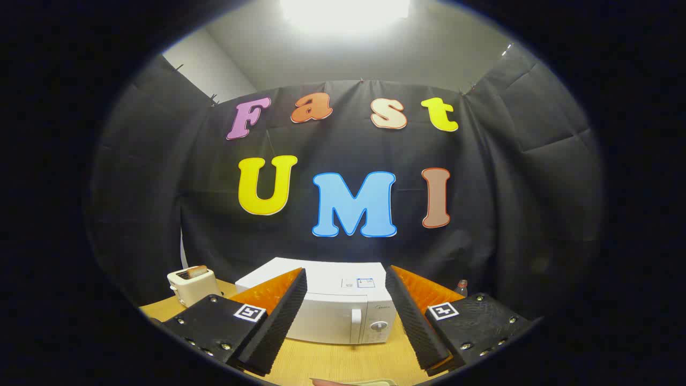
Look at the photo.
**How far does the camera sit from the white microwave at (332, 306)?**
The white microwave at (332, 306) is at a depth of 12.7 in.

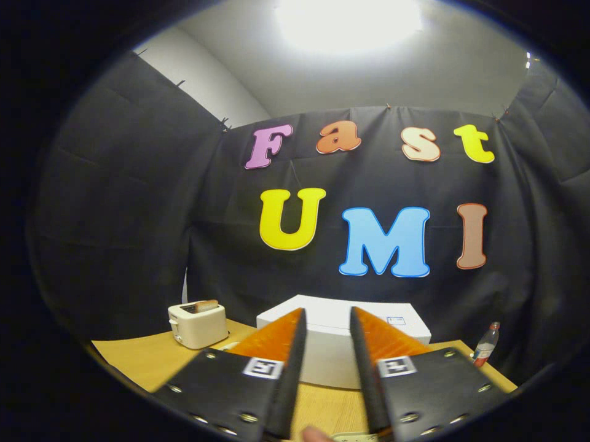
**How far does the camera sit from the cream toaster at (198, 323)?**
The cream toaster at (198, 323) is at a depth of 20.8 in.

